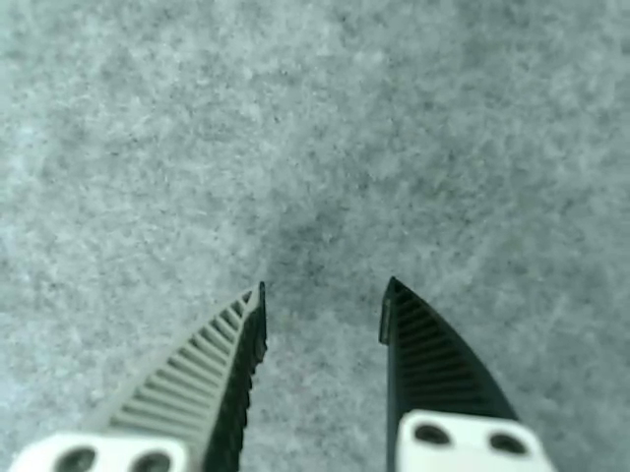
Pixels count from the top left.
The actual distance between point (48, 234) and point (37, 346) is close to 34 mm.
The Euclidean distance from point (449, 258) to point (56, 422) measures 127 mm.
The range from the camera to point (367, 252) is 128 mm.
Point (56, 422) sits 134 mm from the camera.
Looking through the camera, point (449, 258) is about 129 mm away.
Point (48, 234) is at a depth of 124 mm.
